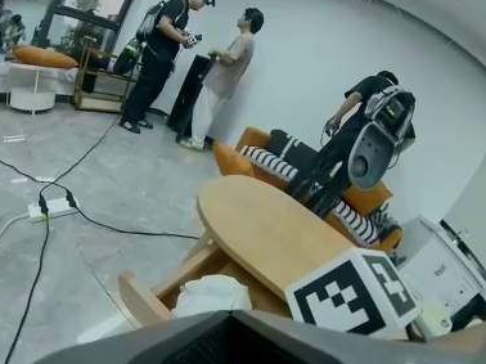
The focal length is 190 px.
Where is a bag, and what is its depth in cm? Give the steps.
Location: (211, 296)
Opposite edges: (177, 298), (249, 289)
Size in pixels = √((249 − 177)² + (298 − 289)²) = 73 px
Physical size ≈ 10.6 cm
Depth = focal length × physical size ÷ size in pixels = 190 × 10.6 ÷ 73 = 27.6 cm
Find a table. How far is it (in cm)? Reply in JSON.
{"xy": [283, 233], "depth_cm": 45.1}
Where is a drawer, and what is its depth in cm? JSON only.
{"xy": [145, 299], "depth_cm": 23.7}
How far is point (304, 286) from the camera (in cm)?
13.8
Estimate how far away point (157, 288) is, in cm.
28.2
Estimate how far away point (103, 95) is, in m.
1.904
